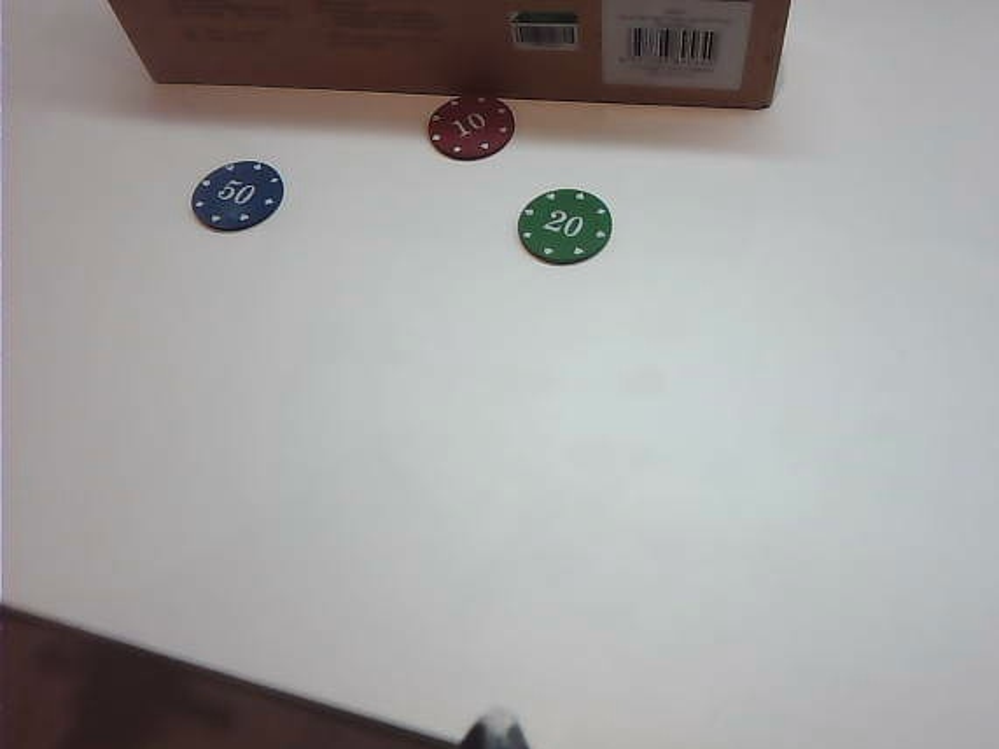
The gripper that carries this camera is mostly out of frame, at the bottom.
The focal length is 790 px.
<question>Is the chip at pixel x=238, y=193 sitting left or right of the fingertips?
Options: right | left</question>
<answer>left</answer>
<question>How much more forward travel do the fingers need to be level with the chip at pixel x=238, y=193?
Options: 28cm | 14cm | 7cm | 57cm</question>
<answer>28cm</answer>
